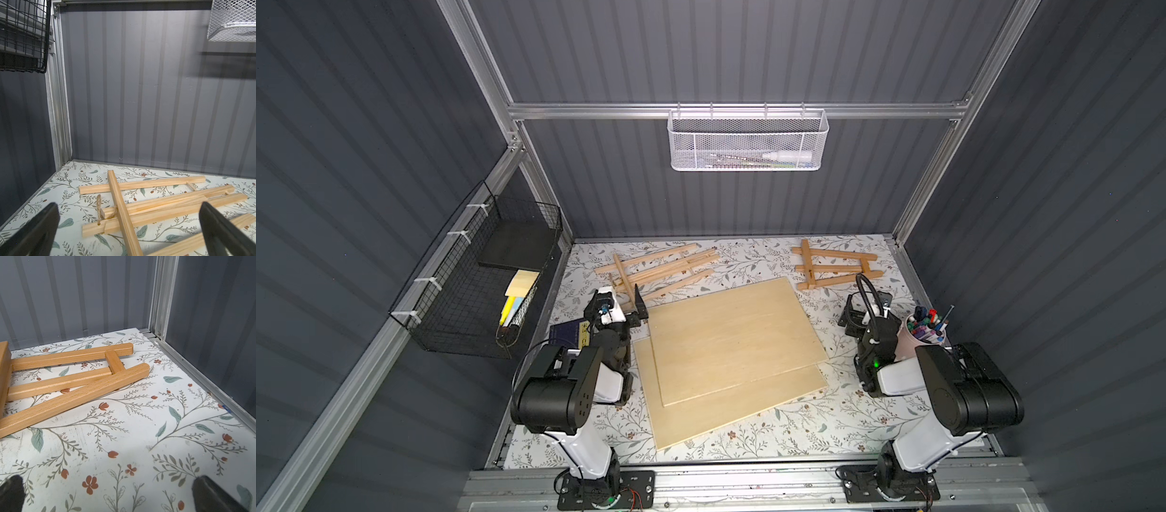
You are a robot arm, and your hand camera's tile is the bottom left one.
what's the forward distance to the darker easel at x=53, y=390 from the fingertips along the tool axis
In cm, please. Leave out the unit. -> 19.1
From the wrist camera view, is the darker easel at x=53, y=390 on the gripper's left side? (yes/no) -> Yes
